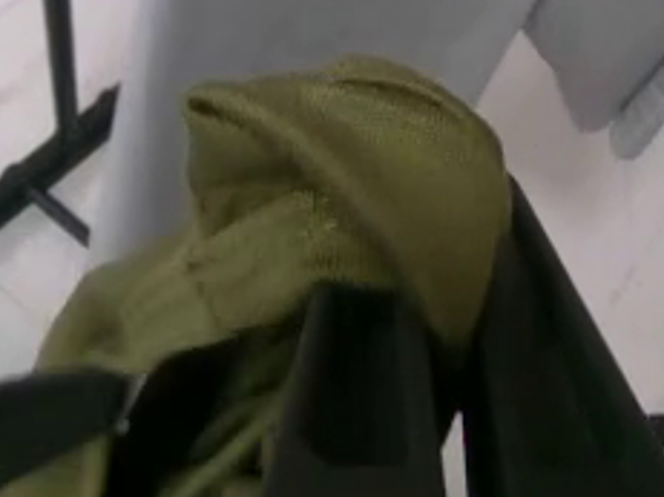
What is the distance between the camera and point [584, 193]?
119.0 cm
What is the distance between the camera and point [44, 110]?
108.1 cm
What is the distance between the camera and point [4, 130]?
105.9 cm
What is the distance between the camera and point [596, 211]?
118.4 cm
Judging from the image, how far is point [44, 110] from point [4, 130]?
5.2 cm
